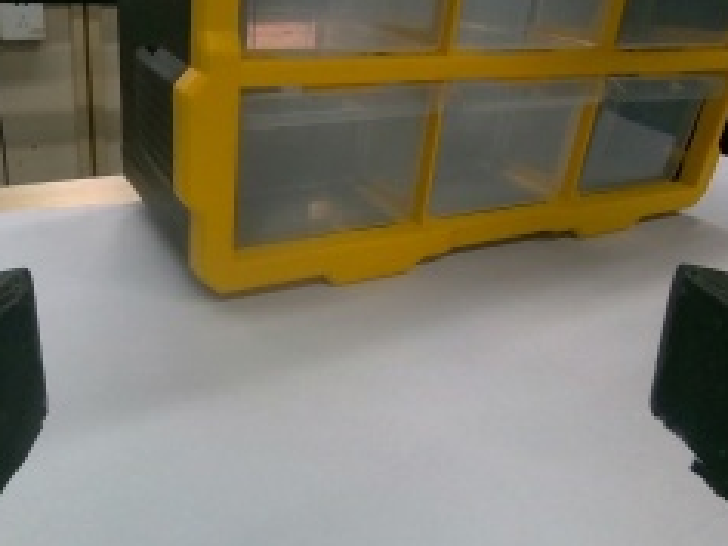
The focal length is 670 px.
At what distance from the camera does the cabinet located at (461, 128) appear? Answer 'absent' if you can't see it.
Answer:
38.9 cm
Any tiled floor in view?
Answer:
no
